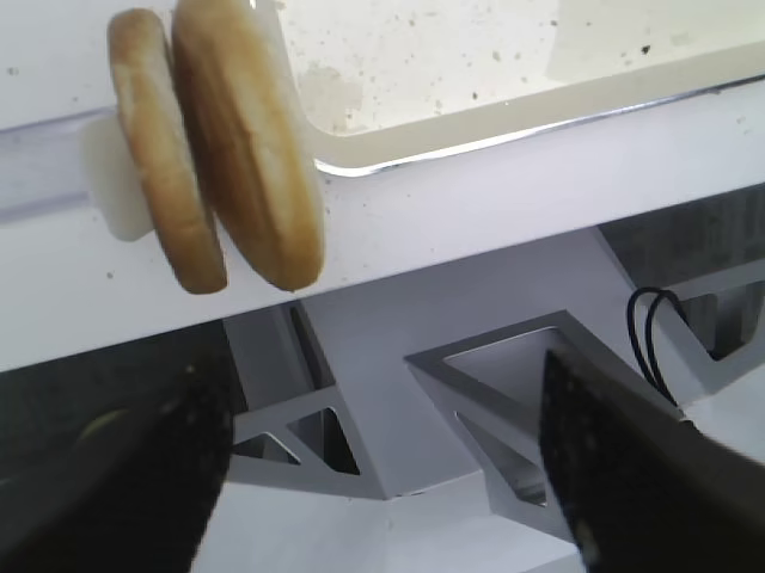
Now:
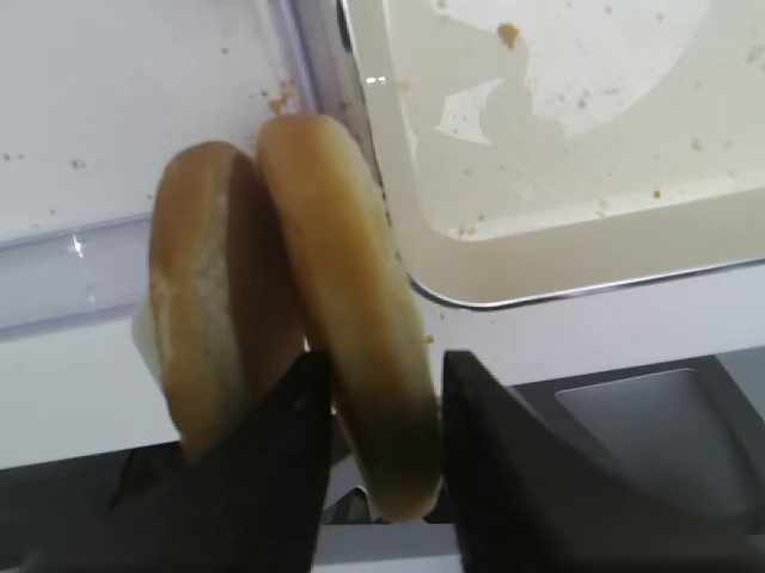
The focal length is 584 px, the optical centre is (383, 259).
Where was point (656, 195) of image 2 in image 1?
[474, 96]
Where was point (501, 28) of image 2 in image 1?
out of view
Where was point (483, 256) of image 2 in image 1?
[353, 145]
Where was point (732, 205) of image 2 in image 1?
[526, 101]
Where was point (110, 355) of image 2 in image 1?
[37, 257]
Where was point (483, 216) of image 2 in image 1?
[351, 114]
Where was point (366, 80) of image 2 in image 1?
out of view
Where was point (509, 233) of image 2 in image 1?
[372, 129]
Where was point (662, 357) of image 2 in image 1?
[502, 241]
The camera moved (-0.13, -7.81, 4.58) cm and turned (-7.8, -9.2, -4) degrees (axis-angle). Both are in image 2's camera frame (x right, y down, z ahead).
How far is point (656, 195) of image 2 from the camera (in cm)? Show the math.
Same point in image 1: (474, 96)
Lens distortion: small
Without the rotation = (474, 96) rotated by (7.8, 9.2, 4) degrees = (596, 8)
Parallax in y = 8 - 195 = -187 px
Pixels from centre = 8 - 259 = -251 px
Depth = (focal length * move down - pixels from centre * move ahead) / parallax = (584 * (-7.81) - (-251) * 4.58) / (-187) = (-4561.04 - (-1149.58)) / (-187) = -3411.46 / (-187) = 18.2 cm
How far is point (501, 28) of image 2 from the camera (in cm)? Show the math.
Same point in image 1: out of view, so can't triangulate
Estimated depth: about 15.6 cm
